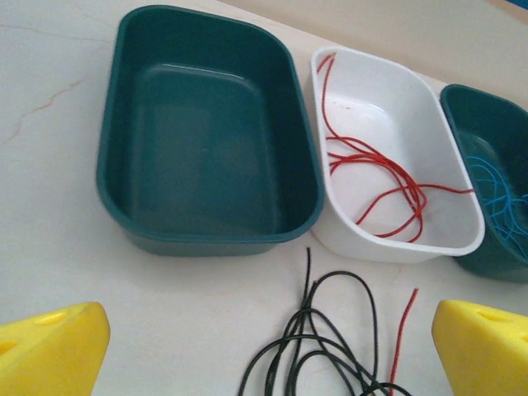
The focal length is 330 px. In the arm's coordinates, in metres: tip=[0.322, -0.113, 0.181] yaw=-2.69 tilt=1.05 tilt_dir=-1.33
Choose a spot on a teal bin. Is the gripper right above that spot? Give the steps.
Teal bin: at (208, 171)
Spot straight below the gripper: (191, 368)
Gap right in the picture ~ -0.003 m
Gap up in the picture ~ 0.165 m
Picture right, in the arm's axes = (cos(yaw), sin(yaw)) = (cos(-2.69), sin(-2.69)) = (-0.900, -0.436)
Picture up, in the arm's axes = (-sin(yaw), cos(yaw)) = (0.436, -0.900)
Move = gap right * picture right + gap up * picture up = -0.003 * (-0.900, -0.436) + 0.165 * (0.436, -0.900) = (0.075, -0.147) m
Target = tip + move = (0.322, -0.113) + (0.075, -0.147) = (0.397, -0.260) m
Distance to move = sqrt(0.075**2 + (-0.147)**2) = 0.165 m
Lined up (within 0.02 m)? 0.165 >= 0.02, so no
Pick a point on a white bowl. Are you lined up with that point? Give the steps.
White bowl: at (380, 103)
Spot straight below the gripper: (191, 368)
Gap right in the picture ~ 0.206 m
Gap up in the picture ~ 0.309 m
Picture right, in the arm's axes = (cos(yaw), sin(yaw)) = (cos(-2.69), sin(-2.69)) = (-0.900, -0.436)
Picture up, in the arm's axes = (-sin(yaw), cos(yaw)) = (0.436, -0.900)
Move = gap right * picture right + gap up * picture up = 0.206 * (-0.900, -0.436) + 0.309 * (0.436, -0.900) = (-0.051, -0.368) m
Target = tip + move = (0.322, -0.113) + (-0.051, -0.368) = (0.271, -0.481) m
Distance to move = sqrt((-0.051)**2 + (-0.368)**2) = 0.372 m
Lined up (within 0.02 m)? 0.372 >= 0.02, so no
